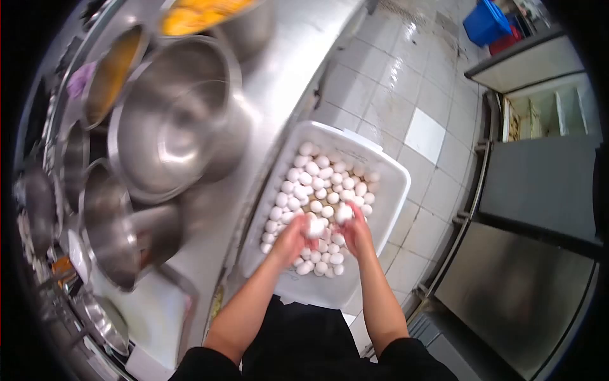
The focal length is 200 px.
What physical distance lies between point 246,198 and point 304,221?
19.9cm

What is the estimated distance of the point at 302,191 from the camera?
671 mm

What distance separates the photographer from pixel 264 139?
26.4 cm

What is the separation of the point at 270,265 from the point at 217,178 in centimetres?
20.4

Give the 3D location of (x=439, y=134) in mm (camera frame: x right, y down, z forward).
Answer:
(949, -432, 1177)

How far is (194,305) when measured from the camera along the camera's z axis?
279 millimetres

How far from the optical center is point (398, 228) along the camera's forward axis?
1220 millimetres

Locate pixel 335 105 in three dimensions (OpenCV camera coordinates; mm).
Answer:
(144, -530, 1096)

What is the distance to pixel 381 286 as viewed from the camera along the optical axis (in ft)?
1.342

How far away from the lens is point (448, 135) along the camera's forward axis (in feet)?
3.875

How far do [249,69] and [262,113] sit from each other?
0.089 m

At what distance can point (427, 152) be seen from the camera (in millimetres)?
1162

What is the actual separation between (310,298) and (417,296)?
125.8 centimetres

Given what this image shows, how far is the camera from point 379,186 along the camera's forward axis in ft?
2.189

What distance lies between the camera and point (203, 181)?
0.262 metres

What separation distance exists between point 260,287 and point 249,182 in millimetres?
212

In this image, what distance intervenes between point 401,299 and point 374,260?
124.4cm

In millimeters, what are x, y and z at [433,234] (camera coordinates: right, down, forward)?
(918, 315, 1241)
